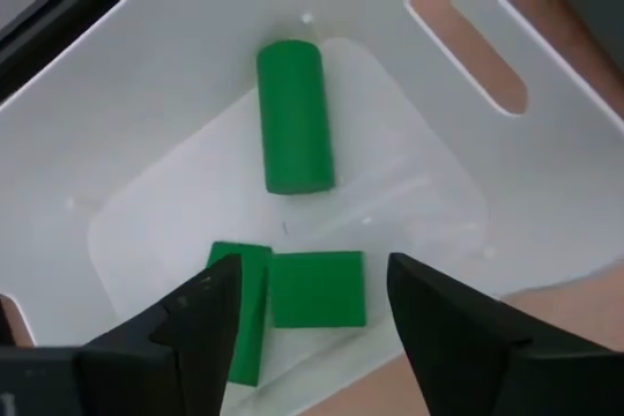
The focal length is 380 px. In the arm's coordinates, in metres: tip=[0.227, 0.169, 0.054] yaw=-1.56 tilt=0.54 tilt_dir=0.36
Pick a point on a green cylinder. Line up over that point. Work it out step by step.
Green cylinder: at (294, 116)
Where the gripper would land: (325, 275)
Error right in the picture ≈ -0.010 m
Error up in the picture ≈ 0.065 m
Picture right, in the arm's axes = (cos(yaw), sin(yaw)) = (cos(-1.56), sin(-1.56)) = (0.011, -1.000)
Picture up, in the arm's axes = (-sin(yaw), cos(yaw)) = (1.000, 0.011)
Move = error right * picture right + error up * picture up = -0.010 * (0.011, -1.000) + 0.065 * (1.000, 0.011) = (0.065, 0.011) m
Goal = tip + move = (0.227, 0.169) + (0.065, 0.011) = (0.292, 0.180) m
Distance to move = sqrt(0.065^2 + 0.011^2) = 0.066 m
Lined up to begin with (within 0.02 m)? 0.066 >= 0.02, so no
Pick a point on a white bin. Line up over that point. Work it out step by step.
White bin: at (10, 173)
Where the gripper would land: (325, 275)
Error right in the picture ≈ -0.115 m
Error up in the picture ≈ 0.038 m
Picture right, in the arm's axes = (cos(yaw), sin(yaw)) = (cos(-1.56), sin(-1.56)) = (0.011, -1.000)
Picture up, in the arm's axes = (-sin(yaw), cos(yaw)) = (1.000, 0.011)
Move = error right * picture right + error up * picture up = -0.115 * (0.011, -1.000) + 0.038 * (1.000, 0.011) = (0.037, 0.115) m
Goal = tip + move = (0.227, 0.169) + (0.037, 0.115) = (0.264, 0.284) m
Distance to move = sqrt(0.037^2 + 0.115^2) = 0.121 m
Lined up to begin with (within 0.02 m)? 0.121 >= 0.02, so no
